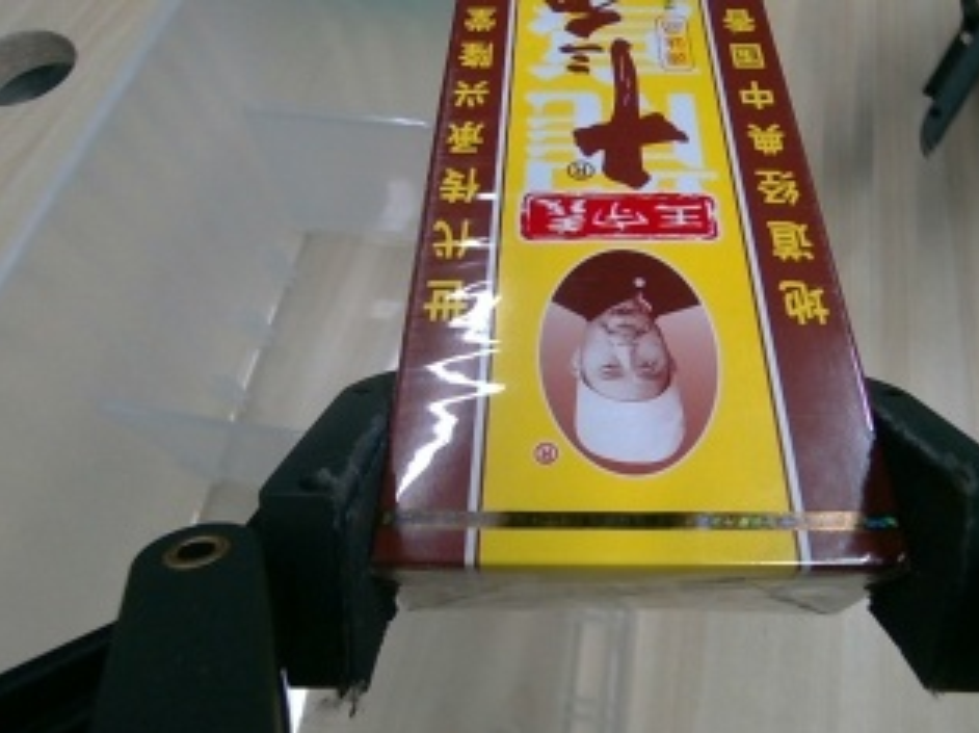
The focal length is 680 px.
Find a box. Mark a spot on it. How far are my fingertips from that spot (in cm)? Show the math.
Where the fingertips would meet: at (616, 419), depth ≈ 11.4 cm
Box: at (634, 460), depth ≈ 8.2 cm
Ahead = object depth - fingertip depth = 8.2 - 11.4 = -3.2 cm
Right of the fingertips ≈ 0.0 cm
Down from the fingertips ≈ 0.3 cm
Total distance = √(ahead² + right² + down²) = √((-3.2)² + 0.0² + 0.3²) = 3.2 cm
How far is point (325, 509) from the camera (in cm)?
6.7
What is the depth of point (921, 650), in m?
0.08
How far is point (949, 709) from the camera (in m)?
0.19
